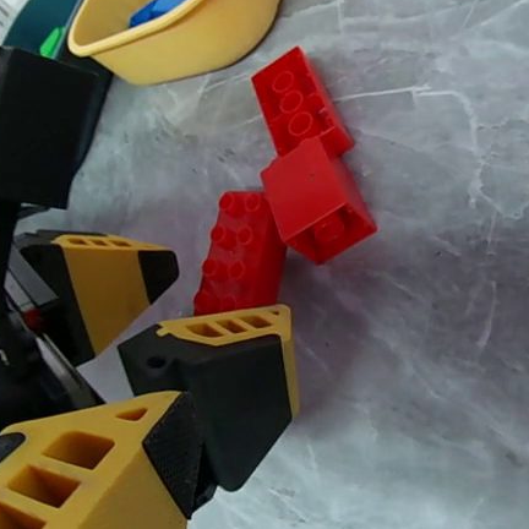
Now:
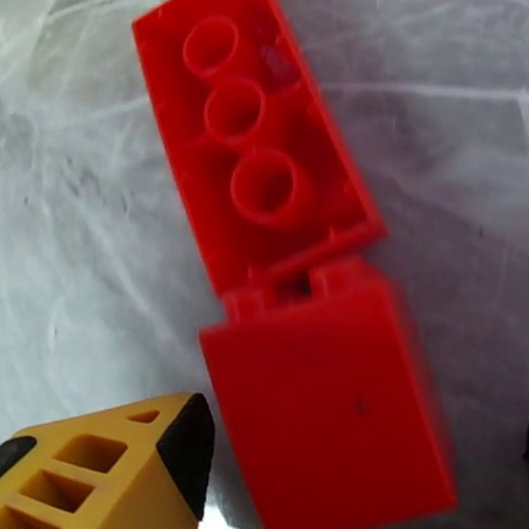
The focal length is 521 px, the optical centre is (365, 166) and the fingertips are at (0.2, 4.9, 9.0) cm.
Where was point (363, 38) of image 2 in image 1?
[350, 78]
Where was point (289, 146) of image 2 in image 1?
[310, 110]
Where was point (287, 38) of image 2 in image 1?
[309, 73]
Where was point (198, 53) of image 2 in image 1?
[278, 84]
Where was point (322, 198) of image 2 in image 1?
[322, 126]
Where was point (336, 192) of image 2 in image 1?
[326, 122]
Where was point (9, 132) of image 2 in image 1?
[184, 142]
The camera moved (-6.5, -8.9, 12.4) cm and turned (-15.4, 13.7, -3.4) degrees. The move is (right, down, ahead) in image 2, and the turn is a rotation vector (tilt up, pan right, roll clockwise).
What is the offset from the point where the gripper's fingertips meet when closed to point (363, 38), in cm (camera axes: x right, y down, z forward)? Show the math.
Same point in image 1: (350, 78)
Lens distortion: small
Corrected for the turn = (350, 78) rotated by (15.4, -13.7, 3.4) degrees = (225, -89)
Disparity in x = 225 − 363 = -138 px
Pixels from centre = 225 − 365 = -140 px
Depth = (focal length × move right − pixels from centre × move ahead) ÷ disparity = (521 × (-6.5) − (-140) × 12.4) ÷ (-138) = (-3386.5 − (-1736)) ÷ (-138) = -1650.5 ÷ (-138) = 12.0 cm
Right of the camera = (x − centre x) × depth ÷ focal length = (363 − 365) × 12.0 ÷ 521 = 0.0 cm
Down from the camera = (y − centre y) × depth ÷ focal length = (38 − 166) × 12.0 ÷ 521 = -2.9 cm
Offset = (right, down, depth) − fingertips = (0.0, -2.9, 12.0) − (0.2, 4.9, 9.0) = (-0.2, -7.8, 3.0) cm
Is that point where the fingertips would close? no
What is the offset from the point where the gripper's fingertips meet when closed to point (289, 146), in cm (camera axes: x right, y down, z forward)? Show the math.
Same point in image 1: (310, 110)
Lens distortion: small
Corrected for the turn = (310, 110) rotated by (15.4, -13.7, 3.4) degrees = (177, -56)
Disparity in y = -56 − 146 = -202 px
Pixels from centre = -56 − 166 = -222 px
Depth = (focal length × move down − pixels from centre × move ahead) ÷ disparity = (521 × (-8.9) − (-222) × 12.4) ÷ (-202) = (-4636.9 − (-2752.8)) ÷ (-202) = -1884.1 ÷ (-202) = 9.3 cm
Right of the camera = (x − centre x) × depth ÷ focal length = (289 − 365) × 9.3 ÷ 521 = -1.4 cm
Down from the camera = (y − centre y) × depth ÷ focal length = (146 − 166) × 9.3 ÷ 521 = -0.4 cm
Offset = (right, down, depth) − fingertips = (-1.4, -0.4, 9.3) − (0.2, 4.9, 9.0) = (-1.6, -5.3, 0.3) cm
Is that point where the fingertips would close? no
